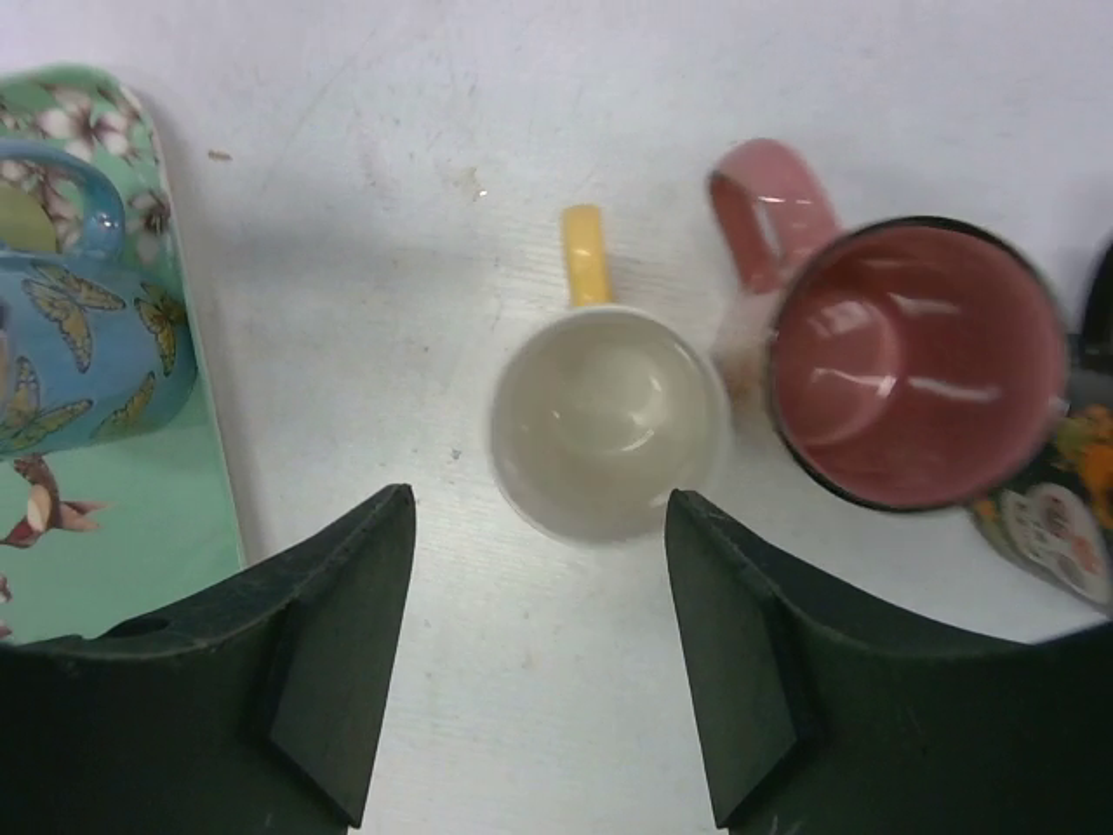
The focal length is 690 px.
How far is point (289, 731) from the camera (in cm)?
7.8
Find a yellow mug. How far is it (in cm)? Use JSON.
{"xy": [609, 407], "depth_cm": 31.9}
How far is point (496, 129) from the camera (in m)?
0.314
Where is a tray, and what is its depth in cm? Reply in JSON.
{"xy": [152, 538], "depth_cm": 34.5}
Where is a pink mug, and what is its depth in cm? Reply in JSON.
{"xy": [913, 334], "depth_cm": 27.9}
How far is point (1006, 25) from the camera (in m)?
0.289
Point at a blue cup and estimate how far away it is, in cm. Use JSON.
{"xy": [98, 366], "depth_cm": 26.7}
